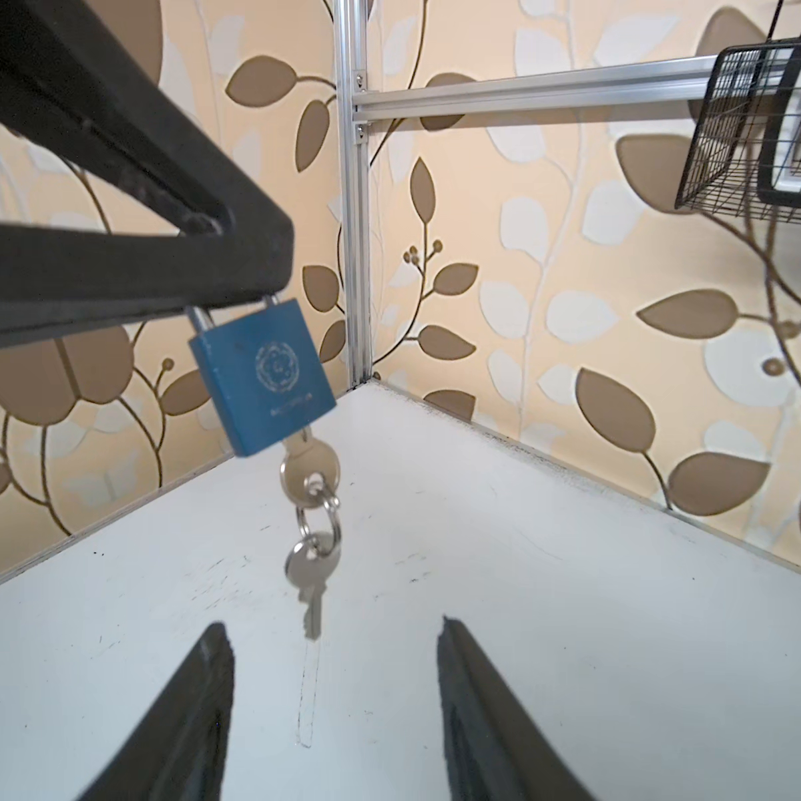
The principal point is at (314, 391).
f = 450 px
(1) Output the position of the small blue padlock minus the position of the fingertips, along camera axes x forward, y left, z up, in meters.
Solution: -0.007, 0.015, 0.057
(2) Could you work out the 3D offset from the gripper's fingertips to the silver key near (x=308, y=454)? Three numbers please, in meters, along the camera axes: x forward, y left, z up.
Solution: 0.001, 0.005, 0.037
